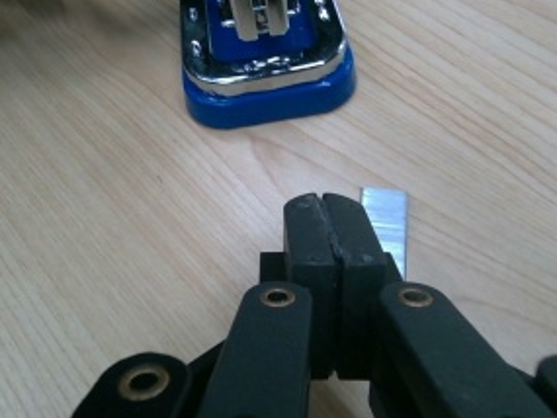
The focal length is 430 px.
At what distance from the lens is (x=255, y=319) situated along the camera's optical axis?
0.06 metres

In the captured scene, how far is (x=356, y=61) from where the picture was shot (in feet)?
0.50

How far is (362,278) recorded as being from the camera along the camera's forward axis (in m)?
0.07

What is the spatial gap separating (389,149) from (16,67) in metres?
0.14

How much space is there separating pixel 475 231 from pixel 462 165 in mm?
22

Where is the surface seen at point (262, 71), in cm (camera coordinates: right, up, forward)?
(-0.5, 4.2, 13.0)

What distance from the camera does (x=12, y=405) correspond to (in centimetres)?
10.5

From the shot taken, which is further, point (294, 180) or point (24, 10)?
point (24, 10)

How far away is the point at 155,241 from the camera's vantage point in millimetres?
123

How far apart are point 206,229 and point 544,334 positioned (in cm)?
9.2

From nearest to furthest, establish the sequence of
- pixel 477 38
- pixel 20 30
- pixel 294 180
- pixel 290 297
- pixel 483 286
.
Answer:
pixel 290 297
pixel 483 286
pixel 294 180
pixel 477 38
pixel 20 30

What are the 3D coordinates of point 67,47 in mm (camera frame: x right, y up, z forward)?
(-83, 64, 168)

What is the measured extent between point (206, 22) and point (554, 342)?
0.456 feet

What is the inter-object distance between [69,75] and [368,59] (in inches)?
4.39

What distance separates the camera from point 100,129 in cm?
14.6

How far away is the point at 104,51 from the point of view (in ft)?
0.54

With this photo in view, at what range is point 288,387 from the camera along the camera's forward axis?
0.168 ft

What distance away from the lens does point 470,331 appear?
0.198 feet

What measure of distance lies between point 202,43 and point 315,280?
98 millimetres

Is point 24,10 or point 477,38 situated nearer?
point 477,38

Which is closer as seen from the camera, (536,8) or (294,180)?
(294,180)

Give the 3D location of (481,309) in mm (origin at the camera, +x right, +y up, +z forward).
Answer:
(51, -26, 106)

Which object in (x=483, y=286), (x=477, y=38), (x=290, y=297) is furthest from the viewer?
(x=477, y=38)
